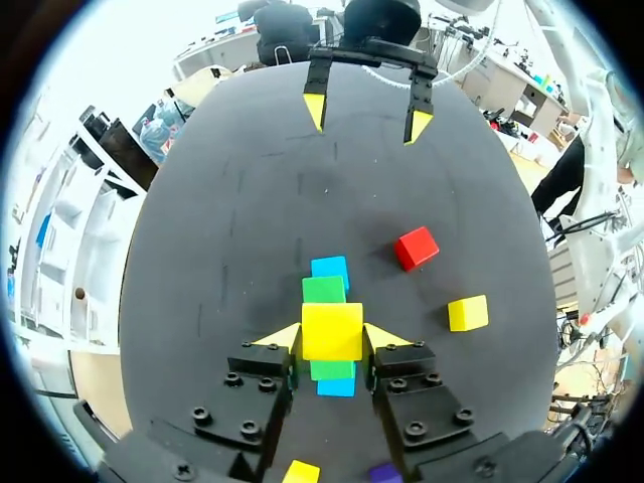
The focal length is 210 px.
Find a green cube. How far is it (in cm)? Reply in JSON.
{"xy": [318, 289], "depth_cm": 14.8}
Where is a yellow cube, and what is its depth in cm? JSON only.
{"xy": [468, 312], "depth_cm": 16.1}
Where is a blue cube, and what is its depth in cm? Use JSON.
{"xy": [334, 266], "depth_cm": 18.3}
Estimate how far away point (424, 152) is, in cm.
27.0
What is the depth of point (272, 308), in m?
0.201
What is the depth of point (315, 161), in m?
0.267
